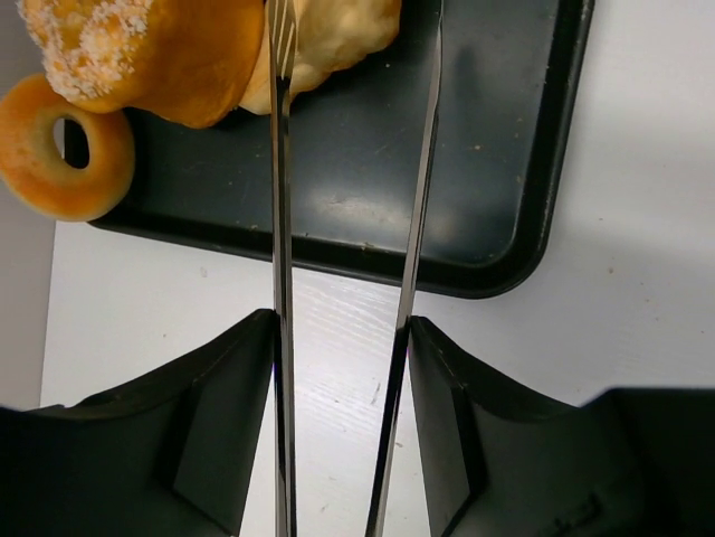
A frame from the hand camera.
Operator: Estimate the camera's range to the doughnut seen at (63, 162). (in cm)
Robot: Somewhere near 29.2 cm.
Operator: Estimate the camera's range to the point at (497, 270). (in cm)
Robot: Somewhere near 25.5 cm.
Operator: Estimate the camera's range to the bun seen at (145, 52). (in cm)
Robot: Somewhere near 20.8 cm.
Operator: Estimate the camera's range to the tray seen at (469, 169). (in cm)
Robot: Somewhere near 25.5 cm.
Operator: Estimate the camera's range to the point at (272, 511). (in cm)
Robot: Somewhere near 33.4 cm.
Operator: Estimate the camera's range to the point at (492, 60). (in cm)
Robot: Somewhere near 24.3 cm.
